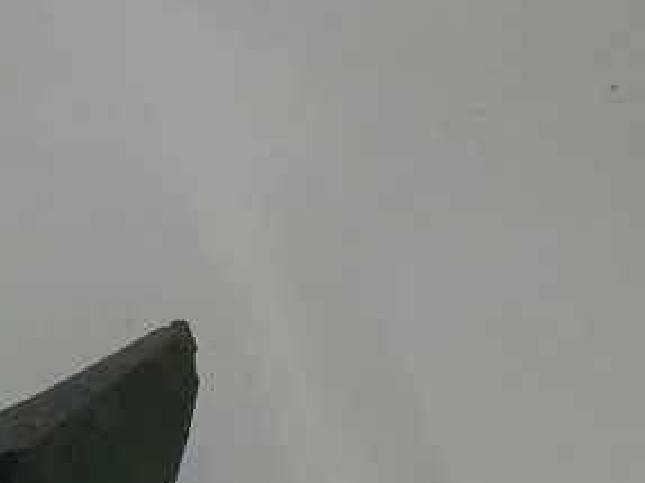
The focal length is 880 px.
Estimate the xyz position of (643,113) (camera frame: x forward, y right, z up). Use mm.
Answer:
(422, 161, 64)

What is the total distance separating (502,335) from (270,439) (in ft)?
0.357

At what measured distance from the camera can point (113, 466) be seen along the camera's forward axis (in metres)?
0.121

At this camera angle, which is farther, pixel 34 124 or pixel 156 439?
pixel 34 124

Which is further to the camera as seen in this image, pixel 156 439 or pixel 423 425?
pixel 423 425

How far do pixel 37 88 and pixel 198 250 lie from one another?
10.6cm

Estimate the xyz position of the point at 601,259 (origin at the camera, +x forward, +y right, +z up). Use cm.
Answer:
(39.6, 13.0, -0.8)

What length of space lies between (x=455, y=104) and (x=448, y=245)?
7.3 centimetres

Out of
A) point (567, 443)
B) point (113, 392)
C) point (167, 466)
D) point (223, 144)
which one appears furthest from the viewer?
point (223, 144)

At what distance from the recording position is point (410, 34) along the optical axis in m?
0.431

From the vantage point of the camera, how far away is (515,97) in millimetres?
422

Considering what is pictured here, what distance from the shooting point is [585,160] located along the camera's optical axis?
0.412m

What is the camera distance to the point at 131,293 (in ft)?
1.268

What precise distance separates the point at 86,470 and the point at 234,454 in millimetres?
261

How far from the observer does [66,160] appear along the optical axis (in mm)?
405

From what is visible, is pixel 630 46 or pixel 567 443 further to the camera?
pixel 630 46

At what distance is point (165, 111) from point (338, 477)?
0.595 ft

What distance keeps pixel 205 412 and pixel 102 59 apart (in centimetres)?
17.0

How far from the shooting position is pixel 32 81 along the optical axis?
417 mm

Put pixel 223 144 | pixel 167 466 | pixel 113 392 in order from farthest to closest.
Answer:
pixel 223 144
pixel 167 466
pixel 113 392

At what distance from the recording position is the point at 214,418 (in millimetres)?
370

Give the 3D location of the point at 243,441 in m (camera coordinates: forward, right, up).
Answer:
(0.368, -0.031, -0.082)

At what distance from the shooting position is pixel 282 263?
39.2cm
